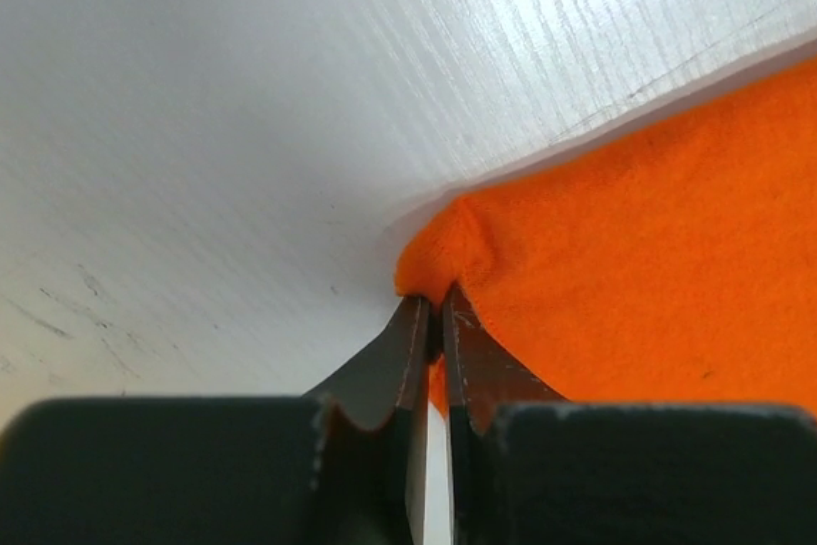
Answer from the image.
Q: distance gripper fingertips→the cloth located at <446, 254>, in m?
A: 0.018
